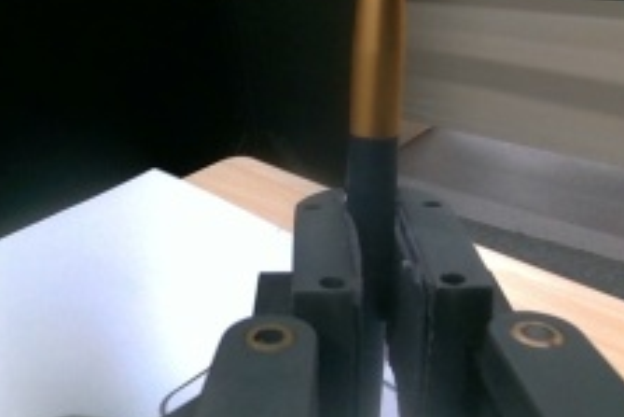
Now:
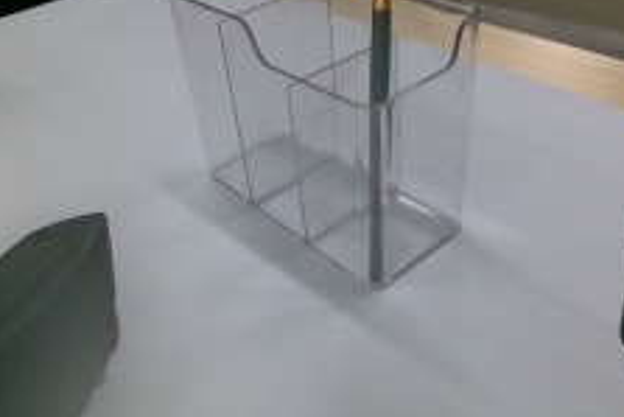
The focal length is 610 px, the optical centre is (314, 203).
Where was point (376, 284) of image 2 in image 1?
out of view
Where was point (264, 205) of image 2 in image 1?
out of view
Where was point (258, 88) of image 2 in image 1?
out of view
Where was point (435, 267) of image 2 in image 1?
out of view
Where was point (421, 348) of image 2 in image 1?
out of view
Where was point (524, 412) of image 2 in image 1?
out of view
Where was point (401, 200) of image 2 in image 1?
out of view
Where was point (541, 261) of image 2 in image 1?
out of view
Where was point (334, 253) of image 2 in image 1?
out of view
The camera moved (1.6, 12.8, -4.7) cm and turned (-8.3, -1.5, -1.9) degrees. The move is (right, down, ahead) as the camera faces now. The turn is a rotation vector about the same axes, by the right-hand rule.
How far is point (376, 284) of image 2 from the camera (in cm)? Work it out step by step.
Match in image 1: out of view, so can't triangulate
Estimated depth ≈ 25.0 cm
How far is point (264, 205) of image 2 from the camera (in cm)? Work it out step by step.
Match in image 1: out of view, so can't triangulate
Estimated depth ≈ 29.1 cm
